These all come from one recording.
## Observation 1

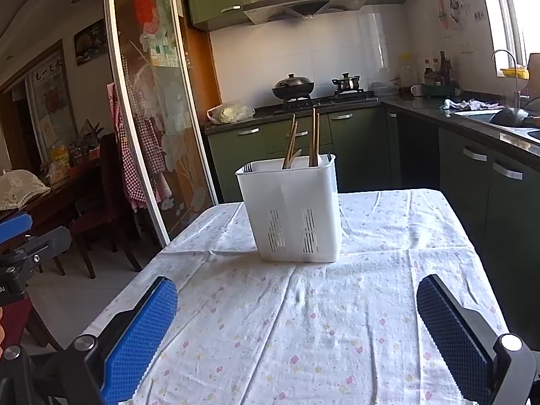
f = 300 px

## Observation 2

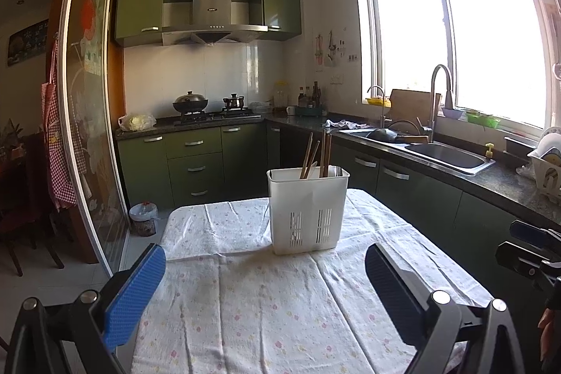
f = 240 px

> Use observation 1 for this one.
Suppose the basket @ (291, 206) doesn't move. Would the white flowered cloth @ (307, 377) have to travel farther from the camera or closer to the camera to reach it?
Farther.
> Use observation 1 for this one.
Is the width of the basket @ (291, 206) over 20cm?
No.
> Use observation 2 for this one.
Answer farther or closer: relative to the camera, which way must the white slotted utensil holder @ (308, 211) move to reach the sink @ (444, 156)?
Farther.
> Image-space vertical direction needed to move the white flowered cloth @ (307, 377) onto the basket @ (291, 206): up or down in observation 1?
Up.
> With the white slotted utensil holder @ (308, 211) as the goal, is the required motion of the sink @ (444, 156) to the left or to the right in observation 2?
Left.
